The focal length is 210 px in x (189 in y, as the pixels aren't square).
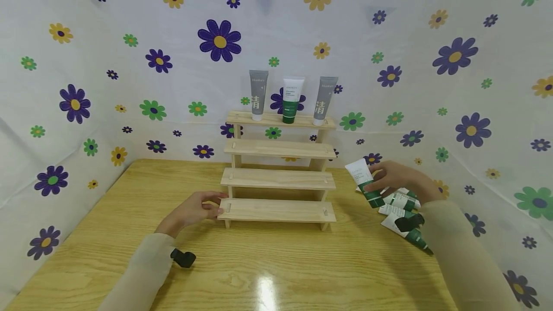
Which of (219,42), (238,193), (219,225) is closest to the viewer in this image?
(219,42)

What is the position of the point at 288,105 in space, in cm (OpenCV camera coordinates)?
(3.2, -14.2, 53.9)

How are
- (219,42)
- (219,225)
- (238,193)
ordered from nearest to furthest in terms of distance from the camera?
(219,42)
(219,225)
(238,193)

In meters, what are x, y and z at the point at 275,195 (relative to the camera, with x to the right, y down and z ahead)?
(0.000, 0.134, 0.641)

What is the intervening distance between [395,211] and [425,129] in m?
0.309

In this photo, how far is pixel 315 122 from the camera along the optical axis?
57.7 centimetres

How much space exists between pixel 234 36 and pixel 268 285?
2.004 feet

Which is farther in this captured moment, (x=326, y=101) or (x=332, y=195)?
(x=332, y=195)

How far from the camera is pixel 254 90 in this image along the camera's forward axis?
52.6cm

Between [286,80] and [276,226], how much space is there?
410 mm

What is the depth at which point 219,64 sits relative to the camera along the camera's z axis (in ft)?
1.736

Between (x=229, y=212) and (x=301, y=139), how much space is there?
1.117ft

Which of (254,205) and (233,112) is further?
(233,112)

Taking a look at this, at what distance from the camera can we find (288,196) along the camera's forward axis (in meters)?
0.642

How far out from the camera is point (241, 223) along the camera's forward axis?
55.7 centimetres

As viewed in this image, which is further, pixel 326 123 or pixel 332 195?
pixel 332 195

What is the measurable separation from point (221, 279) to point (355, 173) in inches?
16.10

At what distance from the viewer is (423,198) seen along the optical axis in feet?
1.350

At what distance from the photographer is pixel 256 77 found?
0.505 meters

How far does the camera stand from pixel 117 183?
0.665m

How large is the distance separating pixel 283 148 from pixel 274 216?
7.73 inches

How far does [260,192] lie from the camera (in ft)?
2.115

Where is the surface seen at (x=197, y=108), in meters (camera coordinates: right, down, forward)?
(-0.224, -0.150, 0.614)
